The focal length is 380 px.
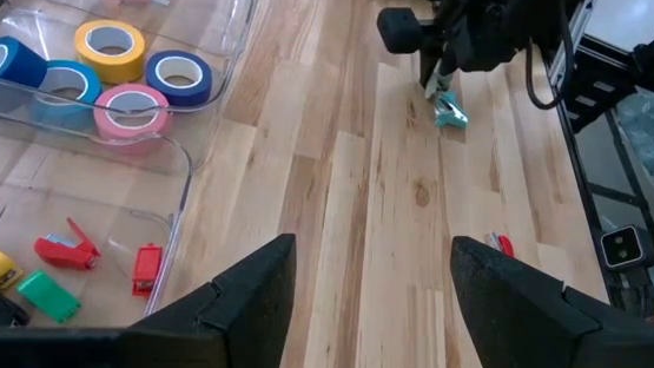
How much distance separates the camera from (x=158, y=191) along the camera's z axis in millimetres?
353

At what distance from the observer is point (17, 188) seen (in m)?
0.319

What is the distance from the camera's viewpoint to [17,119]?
33.5 centimetres

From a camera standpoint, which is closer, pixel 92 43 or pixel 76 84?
pixel 76 84

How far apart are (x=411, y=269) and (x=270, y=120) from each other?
22.3 centimetres

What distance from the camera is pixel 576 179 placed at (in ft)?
1.783

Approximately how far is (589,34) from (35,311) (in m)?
1.001

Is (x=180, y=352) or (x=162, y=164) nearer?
(x=180, y=352)

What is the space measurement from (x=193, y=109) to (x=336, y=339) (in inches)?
10.26

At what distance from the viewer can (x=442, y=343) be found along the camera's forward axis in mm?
356

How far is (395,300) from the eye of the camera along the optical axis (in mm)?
365

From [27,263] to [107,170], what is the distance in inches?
3.77

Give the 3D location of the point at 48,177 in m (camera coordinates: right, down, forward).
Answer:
(-0.236, -0.005, 0.331)

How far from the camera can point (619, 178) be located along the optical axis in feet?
7.040

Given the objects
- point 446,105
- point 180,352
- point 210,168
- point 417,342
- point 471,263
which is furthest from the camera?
point 446,105

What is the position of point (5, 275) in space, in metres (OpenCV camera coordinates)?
(-0.224, 0.064, 0.271)

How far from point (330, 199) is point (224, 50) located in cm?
22.6

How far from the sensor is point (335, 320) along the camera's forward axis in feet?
1.113

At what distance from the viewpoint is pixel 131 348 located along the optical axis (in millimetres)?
37

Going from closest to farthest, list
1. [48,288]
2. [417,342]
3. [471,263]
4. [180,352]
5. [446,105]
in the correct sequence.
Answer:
[180,352], [471,263], [48,288], [417,342], [446,105]

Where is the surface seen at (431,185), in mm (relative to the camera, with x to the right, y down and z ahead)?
(126, 2, 454)

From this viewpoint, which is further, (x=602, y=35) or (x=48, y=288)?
(x=602, y=35)

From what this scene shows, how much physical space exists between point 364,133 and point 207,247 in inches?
8.97
